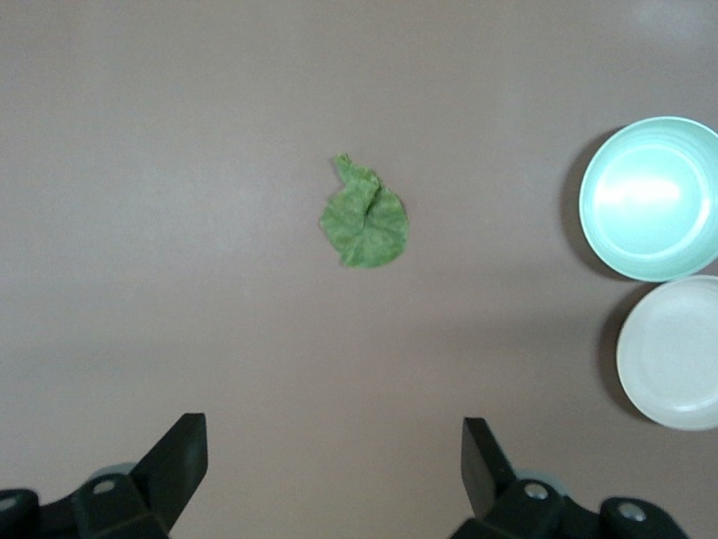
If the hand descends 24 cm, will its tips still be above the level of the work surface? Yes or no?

yes

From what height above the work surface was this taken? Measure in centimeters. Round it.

about 56 cm

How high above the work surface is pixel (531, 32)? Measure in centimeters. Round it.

about 0 cm

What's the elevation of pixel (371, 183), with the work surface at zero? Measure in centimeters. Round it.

about 2 cm

